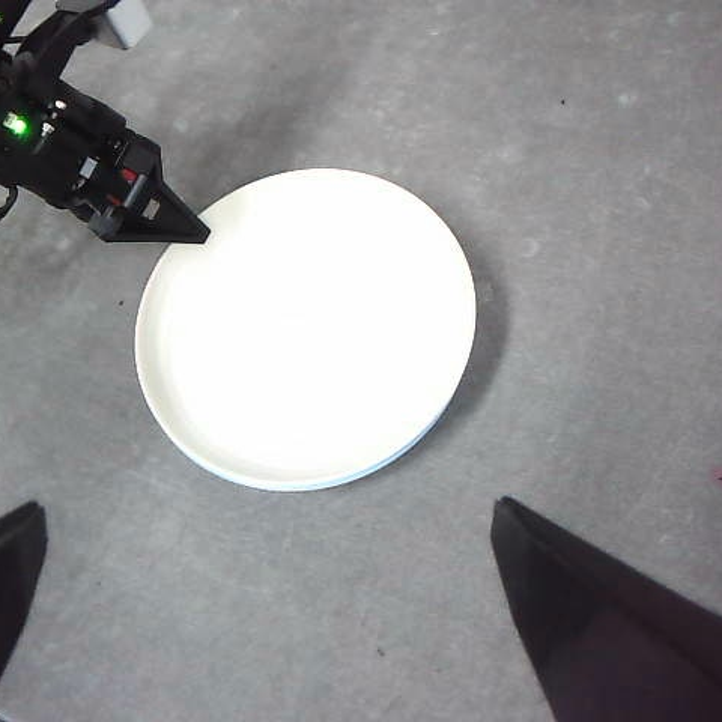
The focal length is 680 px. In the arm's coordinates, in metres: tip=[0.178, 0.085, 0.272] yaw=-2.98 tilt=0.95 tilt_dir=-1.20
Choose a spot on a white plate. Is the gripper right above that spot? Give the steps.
White plate: pixel (303, 322)
Going straight down, the gripper lands at: (408, 685)
Error right in the image ≈ -0.045 m
Error up in the image ≈ 0.209 m
Image right, in the arm's axes = (cos(yaw), sin(yaw)) = (cos(-2.98), sin(-2.98)) = (-0.987, -0.161)
Image up, in the arm's axes = (-sin(yaw), cos(yaw)) = (0.161, -0.987)
Move = error right × image right + error up × image up = -0.045 × (-0.987, -0.161) + 0.209 × (0.161, -0.987) = (0.078, -0.199) m
Target = tip + move = (0.178, 0.085) + (0.078, -0.199) = (0.256, -0.114) m
Length of the move = √(0.078² + (-0.199)²) = 0.214 m
Lined up (within 0.02 m)? 0.214 ≥ 0.02, so no
